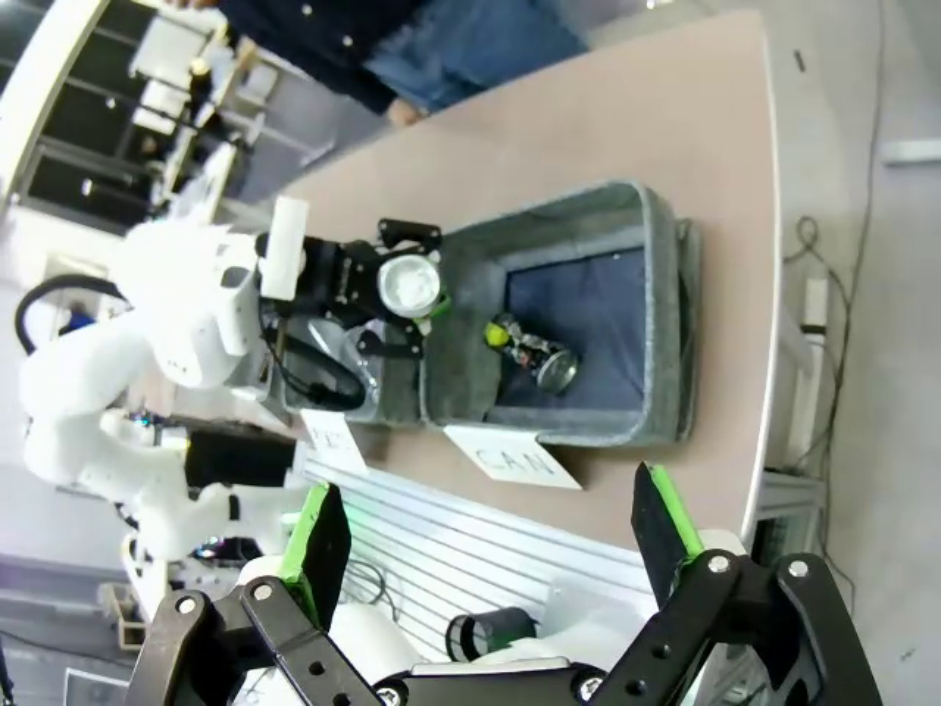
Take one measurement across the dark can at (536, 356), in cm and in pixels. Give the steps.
Physical size: about 11.3 cm
Edges: (491, 322), (571, 382)
Size in the image = sqrt((571 - 491)^2 + (382 - 322)^2) = 100 px
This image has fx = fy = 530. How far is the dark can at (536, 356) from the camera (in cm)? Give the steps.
Distance from the camera = focal length * physical size / size in the image = 530 * 11.3 / 100 = 59.9 cm
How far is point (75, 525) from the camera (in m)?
3.929
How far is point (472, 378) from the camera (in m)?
0.637
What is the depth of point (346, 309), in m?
0.459
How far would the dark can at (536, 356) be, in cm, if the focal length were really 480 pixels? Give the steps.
Distance from the camera = focal length * physical size / size in the image = 480 * 11.3 / 100 = 54.2 cm
